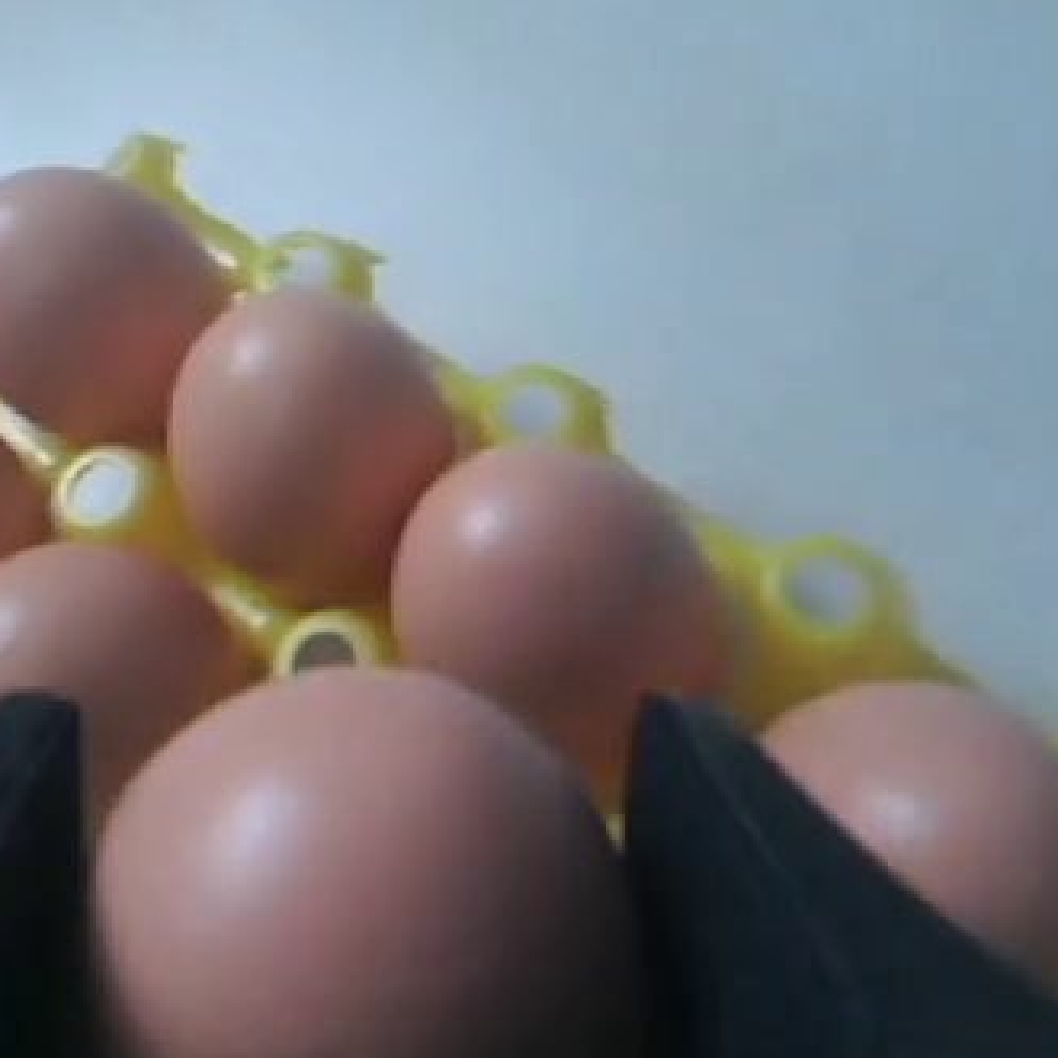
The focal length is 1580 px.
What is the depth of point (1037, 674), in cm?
23.2
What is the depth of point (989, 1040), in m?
0.075
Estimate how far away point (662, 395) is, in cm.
26.9
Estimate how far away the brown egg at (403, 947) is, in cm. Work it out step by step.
Actual size ≈ 3.4 cm
Opposite edges: (94, 947), (636, 947)
Apparent size = 636 - 94 = 542 px
Depth = focal length × actual size / apparent size = 1580 × 3.4 / 542 = 9.9 cm
